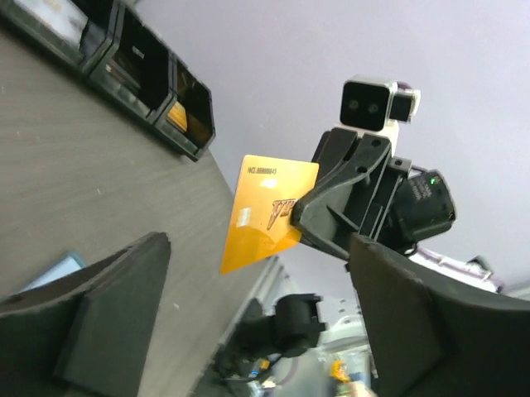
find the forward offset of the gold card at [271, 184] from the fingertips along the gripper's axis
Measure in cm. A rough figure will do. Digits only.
3
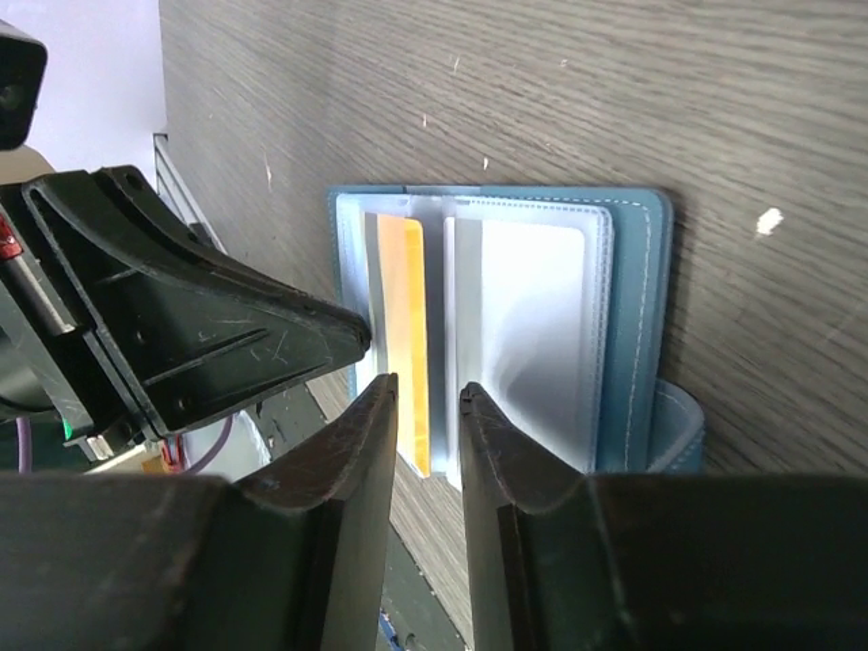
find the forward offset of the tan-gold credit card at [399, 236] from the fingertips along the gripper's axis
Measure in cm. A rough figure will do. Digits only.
5
